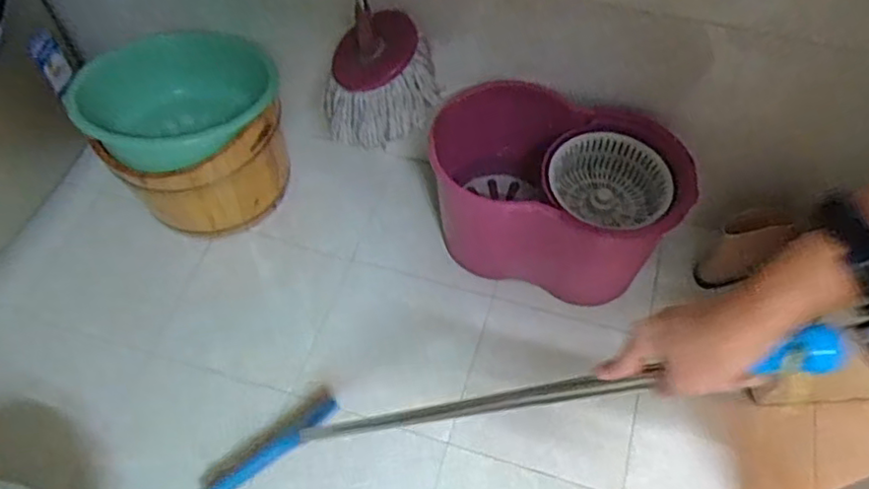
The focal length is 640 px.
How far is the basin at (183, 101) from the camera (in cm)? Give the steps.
Edge pixels: (84, 135), (272, 58)
Real size ≈ 38.6 cm
Apparent size = √((272 − 84)² + (135 − 58)²) = 203 px
Depth = focal length × real size ÷ apparent size = 640 × 38.6 ÷ 203 = 121.7 cm
